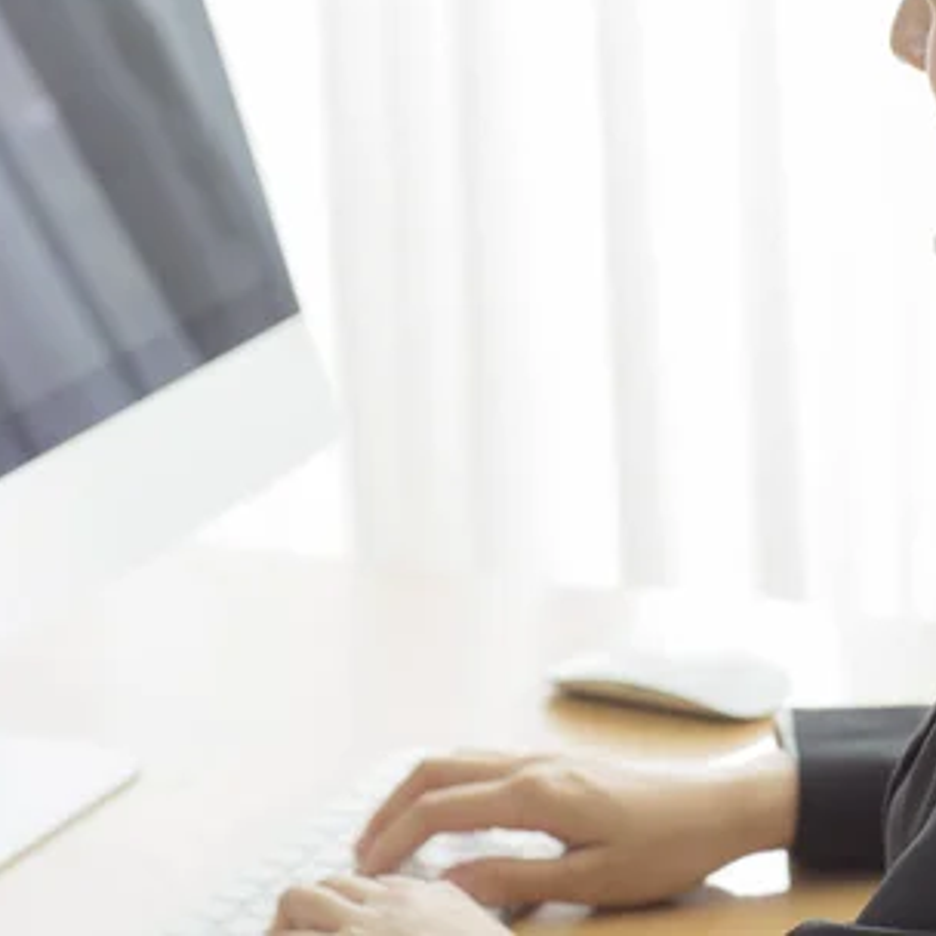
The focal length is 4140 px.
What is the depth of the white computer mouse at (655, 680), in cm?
192.1
